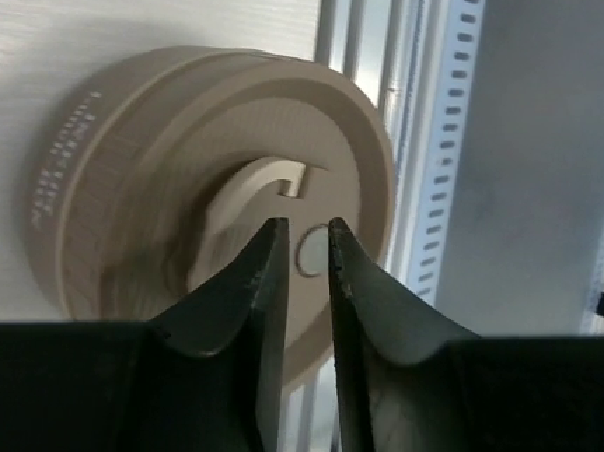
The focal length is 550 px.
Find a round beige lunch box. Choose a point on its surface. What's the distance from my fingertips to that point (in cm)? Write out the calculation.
Where the fingertips would meet: at (304, 232), depth ≈ 14.9 cm
Round beige lunch box: at (187, 146), depth ≈ 14.2 cm
Ahead = object depth - fingertip depth = 14.2 - 14.9 = -0.7 cm
Right of the fingertips ≈ -3.1 cm
Down from the fingertips ≈ -2.3 cm
Distance = sqrt(ahead^2 + right^2 + down^2) = sqrt((-0.7)^2 + (-3.1)^2 + (-2.3)^2) = 3.9 cm
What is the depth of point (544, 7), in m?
0.386
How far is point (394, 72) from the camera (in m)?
0.288
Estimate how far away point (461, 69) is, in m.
0.330
